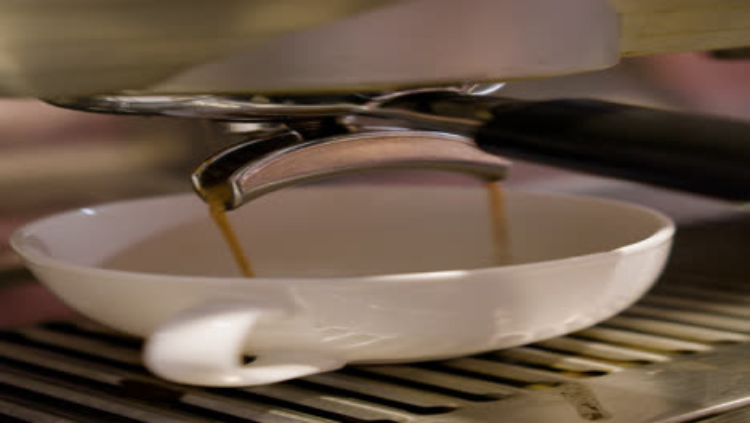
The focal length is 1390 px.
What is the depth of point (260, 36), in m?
0.181
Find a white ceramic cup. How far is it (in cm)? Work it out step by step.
Location: (343, 277)
Opposite edges: (45, 282), (665, 258)
Span in pixels = √((665 − 45)² + (282 − 258)²) = 620 px
Real span ≈ 9.3 cm
Distance from the camera = focal length × real span / span in pixels = 1390 × 9.3 / 620 = 20.9 cm
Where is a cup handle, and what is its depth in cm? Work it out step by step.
Location: (223, 348)
Opposite edges: (146, 340), (345, 362)
Span in pixels = √((345 − 146)² + (362 − 340)²) = 200 px
Real span ≈ 2.7 cm
Distance from the camera = focal length × real span / span in pixels = 1390 × 2.7 / 200 = 18.8 cm
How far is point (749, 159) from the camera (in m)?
0.173
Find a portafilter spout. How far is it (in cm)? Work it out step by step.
Location: (334, 159)
Opposite edges: (193, 175), (504, 159)
Span in pixels = √((504 − 193)² + (175 − 159)²) = 311 px
Real span ≈ 5.1 cm
Distance from the camera = focal length × real span / span in pixels = 1390 × 5.1 / 311 = 22.8 cm
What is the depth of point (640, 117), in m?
0.183
